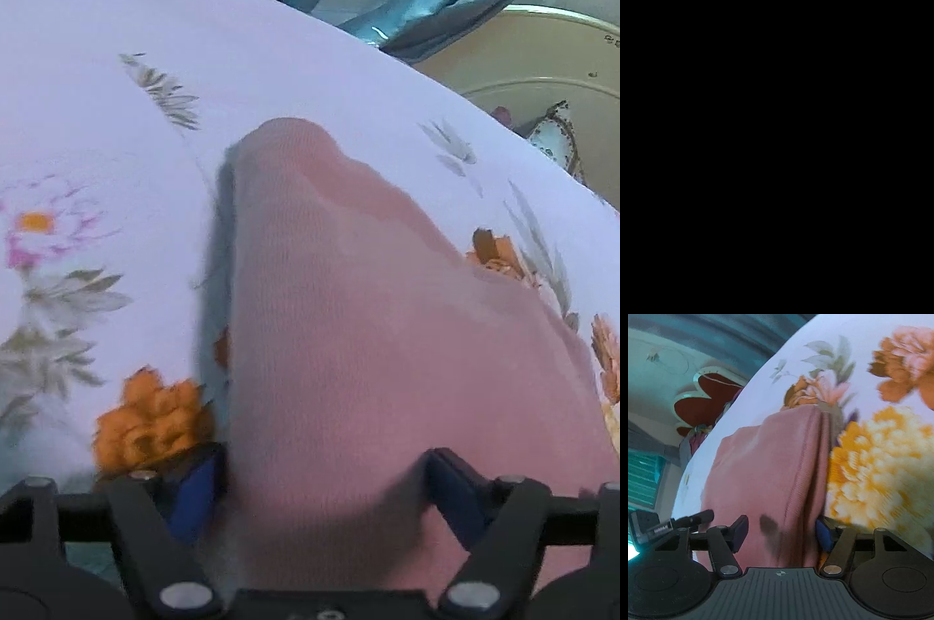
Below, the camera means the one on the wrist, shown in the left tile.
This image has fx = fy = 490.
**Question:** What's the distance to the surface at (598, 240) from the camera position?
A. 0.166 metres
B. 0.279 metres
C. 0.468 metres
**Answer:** C.

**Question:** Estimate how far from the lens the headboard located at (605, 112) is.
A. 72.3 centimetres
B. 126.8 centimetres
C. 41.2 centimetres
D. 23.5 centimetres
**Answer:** B.

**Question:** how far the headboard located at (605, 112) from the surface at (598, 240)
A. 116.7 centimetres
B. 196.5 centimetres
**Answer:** A.

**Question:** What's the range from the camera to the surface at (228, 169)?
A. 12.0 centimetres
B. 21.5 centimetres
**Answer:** B.

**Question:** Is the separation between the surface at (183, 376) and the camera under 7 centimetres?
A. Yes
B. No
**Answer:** B.

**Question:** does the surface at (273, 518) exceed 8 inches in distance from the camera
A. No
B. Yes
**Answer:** A.

